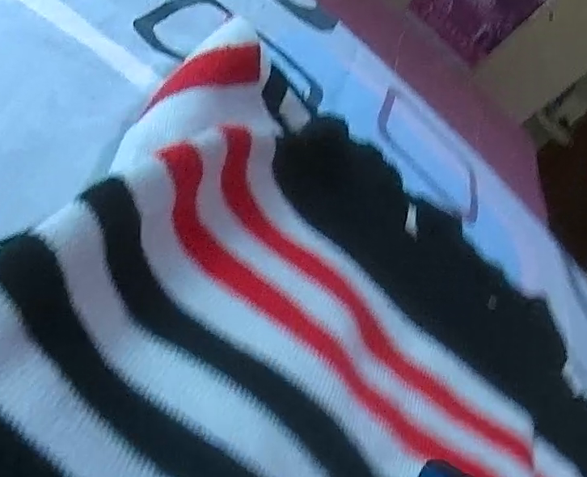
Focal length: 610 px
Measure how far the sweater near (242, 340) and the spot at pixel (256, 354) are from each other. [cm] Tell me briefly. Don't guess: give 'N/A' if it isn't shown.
approx 0.6 cm
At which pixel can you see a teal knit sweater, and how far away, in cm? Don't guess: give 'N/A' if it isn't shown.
N/A
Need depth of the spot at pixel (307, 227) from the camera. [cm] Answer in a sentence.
It's about 24.4 cm away.
